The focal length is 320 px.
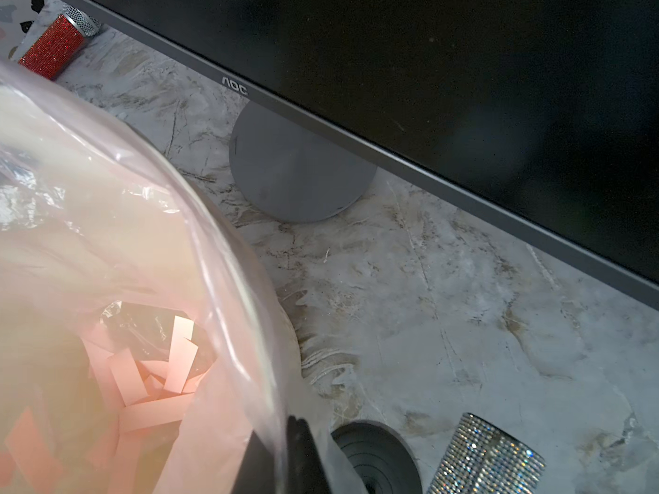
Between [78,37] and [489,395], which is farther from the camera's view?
[78,37]

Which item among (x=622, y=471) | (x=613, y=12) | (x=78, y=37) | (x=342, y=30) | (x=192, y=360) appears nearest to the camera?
(x=613, y=12)

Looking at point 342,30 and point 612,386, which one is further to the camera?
point 612,386

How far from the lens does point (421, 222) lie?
403 millimetres

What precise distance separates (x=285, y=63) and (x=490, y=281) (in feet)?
1.05

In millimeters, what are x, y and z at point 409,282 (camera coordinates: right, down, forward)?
(90, 40, 388)

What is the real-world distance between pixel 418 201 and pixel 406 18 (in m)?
0.28

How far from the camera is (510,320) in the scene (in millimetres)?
380

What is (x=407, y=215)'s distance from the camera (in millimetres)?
405

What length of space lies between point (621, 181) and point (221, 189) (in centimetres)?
37.6

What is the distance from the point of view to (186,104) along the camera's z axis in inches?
17.39

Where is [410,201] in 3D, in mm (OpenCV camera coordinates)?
(96, -51, 408)

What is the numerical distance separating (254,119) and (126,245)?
12.22 inches

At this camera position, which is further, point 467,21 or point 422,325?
point 422,325

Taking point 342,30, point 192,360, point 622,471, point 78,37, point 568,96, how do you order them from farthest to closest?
point 78,37 > point 622,471 > point 192,360 > point 342,30 > point 568,96

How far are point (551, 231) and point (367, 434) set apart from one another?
26.5cm

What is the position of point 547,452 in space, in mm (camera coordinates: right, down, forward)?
(217, 196, 352)

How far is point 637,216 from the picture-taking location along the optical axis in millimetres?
162

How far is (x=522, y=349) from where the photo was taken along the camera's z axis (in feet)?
1.23

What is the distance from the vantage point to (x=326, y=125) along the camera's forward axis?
20.9 cm

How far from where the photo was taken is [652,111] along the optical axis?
0.13 meters

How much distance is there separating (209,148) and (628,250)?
16.54 inches

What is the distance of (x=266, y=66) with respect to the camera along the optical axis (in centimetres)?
19.7
